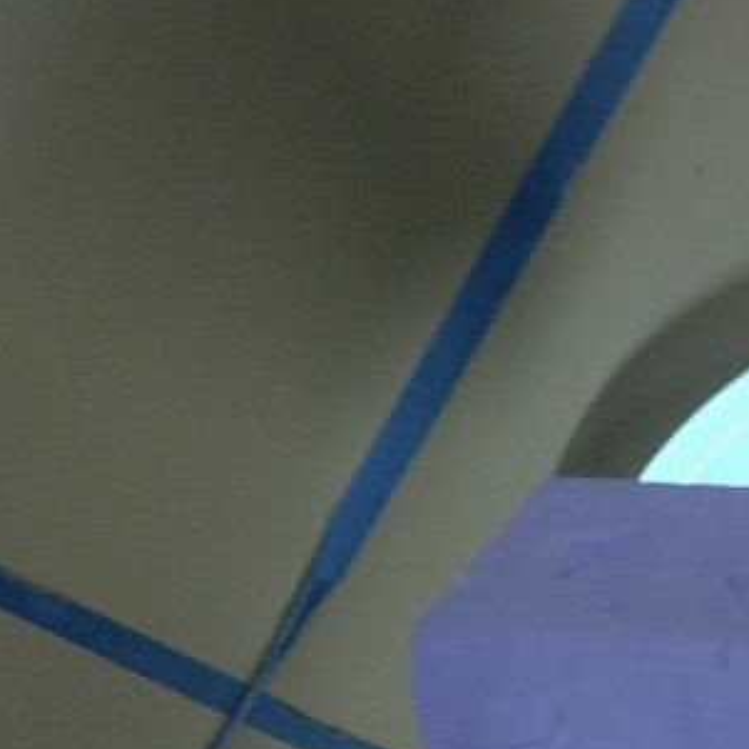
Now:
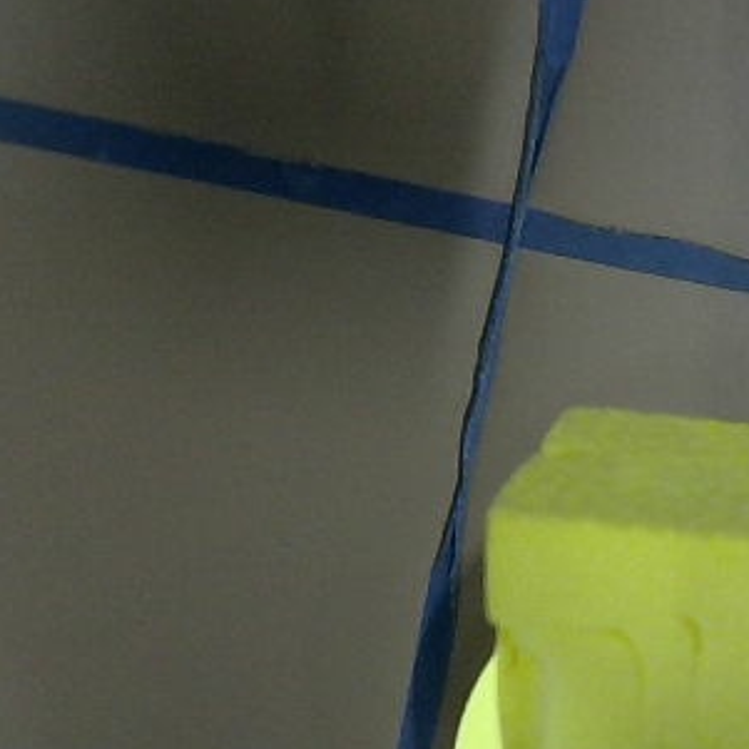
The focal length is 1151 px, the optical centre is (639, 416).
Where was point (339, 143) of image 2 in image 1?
[96, 586]
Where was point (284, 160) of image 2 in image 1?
[37, 586]
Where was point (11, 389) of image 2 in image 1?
out of view
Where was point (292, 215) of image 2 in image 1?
[27, 634]
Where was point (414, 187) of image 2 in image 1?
[156, 645]
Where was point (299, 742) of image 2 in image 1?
out of view
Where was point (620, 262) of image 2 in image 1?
out of view
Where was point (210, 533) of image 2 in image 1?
out of view
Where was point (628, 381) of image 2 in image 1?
out of view
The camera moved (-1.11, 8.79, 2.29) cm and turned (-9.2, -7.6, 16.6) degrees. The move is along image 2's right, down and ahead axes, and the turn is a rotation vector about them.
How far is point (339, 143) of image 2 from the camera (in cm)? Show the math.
In image 1: (96, 586)
Lens distortion: small
Without the rotation = (96, 586) rotated by (9.2, 7.6, -16.6) degrees = (319, 515)
Shift in y = 515 - 143 = 372 px
Pixels from centre = 515 - 416 = 99 px
Depth = (focal length × move down - pixels from centre × move ahead) / shift = (1151 × 8.79 - 99 × 2.29) / 372 = (10117.29 - 226.71) / 372 = 9890.58 / 372 = 26.6 cm
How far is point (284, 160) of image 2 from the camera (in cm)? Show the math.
In image 1: (37, 586)
Lens distortion: small
Without the rotation = (37, 586) rotated by (9.2, 7.6, -16.6) degrees = (269, 529)
Shift in y = 529 - 160 = 369 px
Pixels from centre = 529 - 416 = 113 px
Depth = (focal length × move down - pixels from centre × move ahead) / shift = (1151 × 8.79 - 113 × 2.29) / 369 = (10117.29 - 258.77) / 369 = 9858.52 / 369 = 26.7 cm
